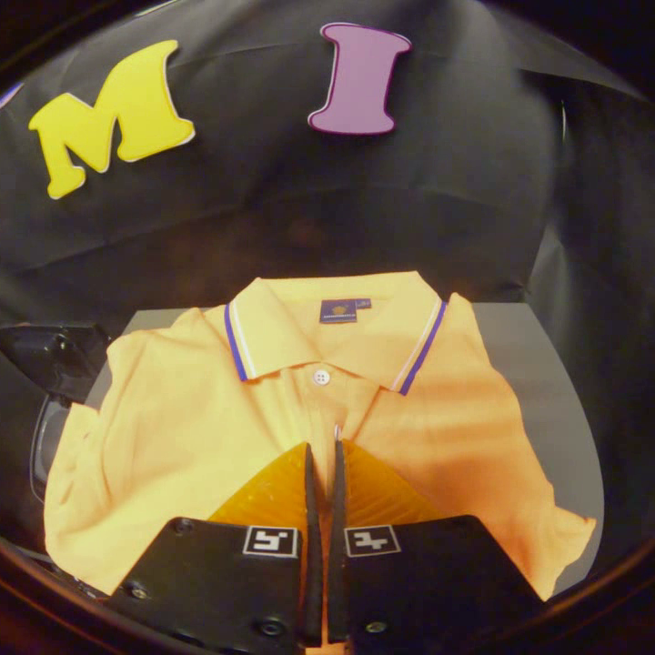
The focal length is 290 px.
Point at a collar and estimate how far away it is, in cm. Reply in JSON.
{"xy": [379, 356], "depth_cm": 15.9}
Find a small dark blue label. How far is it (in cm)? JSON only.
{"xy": [339, 310], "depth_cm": 19.5}
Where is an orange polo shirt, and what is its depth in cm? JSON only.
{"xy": [343, 357], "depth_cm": 16.0}
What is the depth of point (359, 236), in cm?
55.8
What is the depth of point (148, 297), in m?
0.613
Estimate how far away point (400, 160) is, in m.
0.431
